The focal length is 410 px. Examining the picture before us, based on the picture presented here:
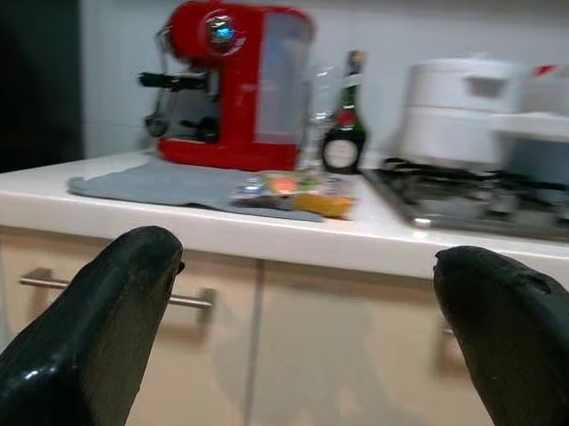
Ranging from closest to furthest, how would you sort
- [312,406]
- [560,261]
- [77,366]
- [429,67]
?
[77,366] → [560,261] → [312,406] → [429,67]

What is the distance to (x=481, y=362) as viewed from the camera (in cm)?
8.6

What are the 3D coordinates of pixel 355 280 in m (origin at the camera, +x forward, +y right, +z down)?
(0.390, 0.068, 0.065)

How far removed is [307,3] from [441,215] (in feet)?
2.08

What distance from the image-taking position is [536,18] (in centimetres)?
85.8

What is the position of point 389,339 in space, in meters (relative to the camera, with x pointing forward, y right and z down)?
(0.403, 0.104, 0.125)

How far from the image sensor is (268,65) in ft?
2.24

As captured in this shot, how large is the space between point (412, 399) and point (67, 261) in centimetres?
38.2

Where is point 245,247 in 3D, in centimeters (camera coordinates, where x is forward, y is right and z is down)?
(38.0, -3.7, 3.2)

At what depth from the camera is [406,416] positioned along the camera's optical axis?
0.42m

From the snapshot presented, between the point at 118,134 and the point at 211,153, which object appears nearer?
the point at 211,153

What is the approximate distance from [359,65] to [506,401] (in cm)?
79.8

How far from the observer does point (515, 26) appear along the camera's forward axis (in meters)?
0.86

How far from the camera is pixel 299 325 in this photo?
1.341 feet

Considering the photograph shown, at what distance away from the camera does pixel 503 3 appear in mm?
852

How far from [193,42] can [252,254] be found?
0.46 metres

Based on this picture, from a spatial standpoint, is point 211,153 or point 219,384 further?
point 211,153

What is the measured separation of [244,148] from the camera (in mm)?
712

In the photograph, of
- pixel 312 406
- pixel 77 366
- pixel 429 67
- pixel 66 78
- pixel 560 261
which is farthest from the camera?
pixel 66 78

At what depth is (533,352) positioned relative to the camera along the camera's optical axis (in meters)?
0.07

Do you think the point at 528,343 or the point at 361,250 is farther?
the point at 361,250

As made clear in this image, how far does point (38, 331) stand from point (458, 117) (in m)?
0.70

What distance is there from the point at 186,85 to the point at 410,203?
1.557 ft
